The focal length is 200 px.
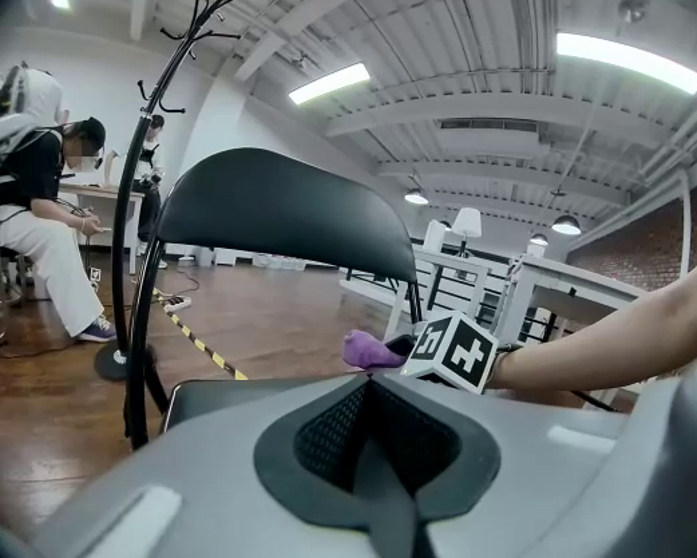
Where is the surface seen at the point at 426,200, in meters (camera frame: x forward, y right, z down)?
(3.763, 1.559, -1.615)

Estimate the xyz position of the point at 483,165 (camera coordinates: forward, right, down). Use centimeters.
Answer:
(314.5, 260.7, -224.8)

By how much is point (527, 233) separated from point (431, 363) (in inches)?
233.11

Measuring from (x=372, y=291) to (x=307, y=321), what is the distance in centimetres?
137.1

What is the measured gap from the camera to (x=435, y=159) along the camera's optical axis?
3684mm

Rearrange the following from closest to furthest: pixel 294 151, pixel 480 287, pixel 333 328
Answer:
pixel 480 287, pixel 333 328, pixel 294 151

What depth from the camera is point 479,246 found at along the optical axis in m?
4.620

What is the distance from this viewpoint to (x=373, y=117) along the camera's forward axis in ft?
8.634

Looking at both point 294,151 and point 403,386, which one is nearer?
point 403,386

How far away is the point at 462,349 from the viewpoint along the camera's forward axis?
169 mm

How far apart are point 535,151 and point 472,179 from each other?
6.456ft

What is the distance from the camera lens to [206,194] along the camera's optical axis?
235 mm

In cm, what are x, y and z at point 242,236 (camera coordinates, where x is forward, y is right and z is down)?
(26.2, -14.6, -5.9)

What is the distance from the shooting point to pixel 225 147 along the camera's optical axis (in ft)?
7.255

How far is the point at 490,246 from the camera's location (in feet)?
14.655

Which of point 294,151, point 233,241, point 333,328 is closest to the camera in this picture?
point 233,241

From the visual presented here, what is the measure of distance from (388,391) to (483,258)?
2558mm

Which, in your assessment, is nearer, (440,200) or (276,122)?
(276,122)

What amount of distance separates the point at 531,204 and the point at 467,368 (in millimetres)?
5814

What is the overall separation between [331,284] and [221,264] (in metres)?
1.631

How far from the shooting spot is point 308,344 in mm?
1239

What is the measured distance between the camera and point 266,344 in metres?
1.121

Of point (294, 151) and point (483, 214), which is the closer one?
point (294, 151)
